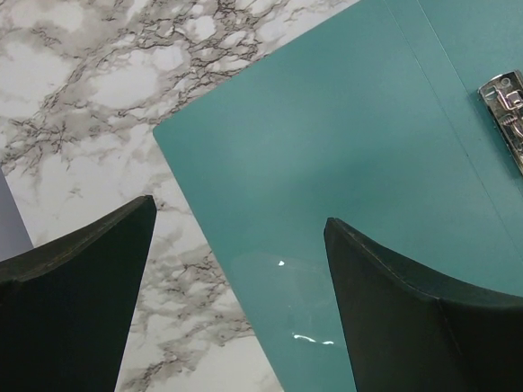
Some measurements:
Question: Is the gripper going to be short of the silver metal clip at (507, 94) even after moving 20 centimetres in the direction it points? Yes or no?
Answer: No

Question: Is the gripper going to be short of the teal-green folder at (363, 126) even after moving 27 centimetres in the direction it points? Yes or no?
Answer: No

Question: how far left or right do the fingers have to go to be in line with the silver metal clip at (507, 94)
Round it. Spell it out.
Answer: Right by twenty centimetres

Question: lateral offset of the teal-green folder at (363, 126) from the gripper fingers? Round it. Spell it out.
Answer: Right by ten centimetres

